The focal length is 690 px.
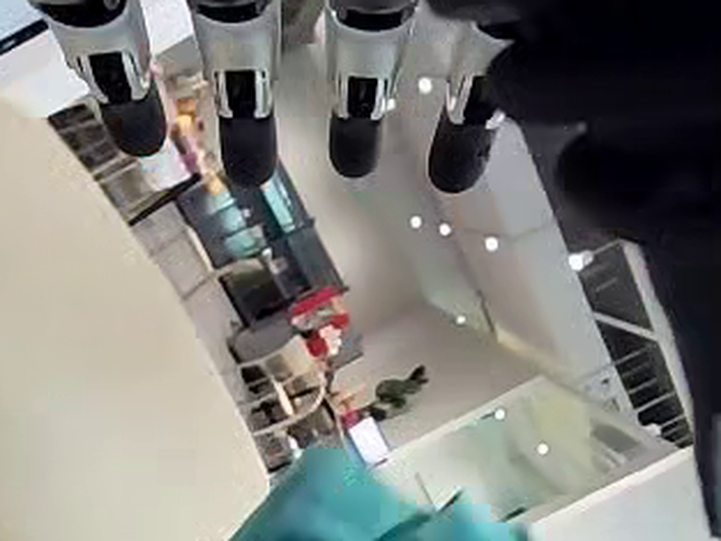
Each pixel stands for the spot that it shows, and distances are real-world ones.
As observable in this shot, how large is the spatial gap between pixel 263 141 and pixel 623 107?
150 millimetres

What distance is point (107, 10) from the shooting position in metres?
0.127

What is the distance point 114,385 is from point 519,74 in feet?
1.397

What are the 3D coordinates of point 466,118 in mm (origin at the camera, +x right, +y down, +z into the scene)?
(25, -36, 168)

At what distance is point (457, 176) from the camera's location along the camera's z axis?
189 mm

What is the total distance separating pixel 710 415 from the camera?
2.51 inches

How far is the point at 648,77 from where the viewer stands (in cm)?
5.3

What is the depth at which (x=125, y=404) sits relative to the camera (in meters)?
0.445

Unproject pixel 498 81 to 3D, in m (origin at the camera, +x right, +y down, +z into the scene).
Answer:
(0.012, -0.017, 0.064)

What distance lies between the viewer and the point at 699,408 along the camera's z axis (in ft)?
0.213

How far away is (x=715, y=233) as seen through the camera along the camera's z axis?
2.12 inches

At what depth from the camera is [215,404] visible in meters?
0.488

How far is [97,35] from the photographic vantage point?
0.139m

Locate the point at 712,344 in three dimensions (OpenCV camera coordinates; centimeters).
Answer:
(3.0, 0.6, 5.9)

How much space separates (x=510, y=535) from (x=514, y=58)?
0.070 meters
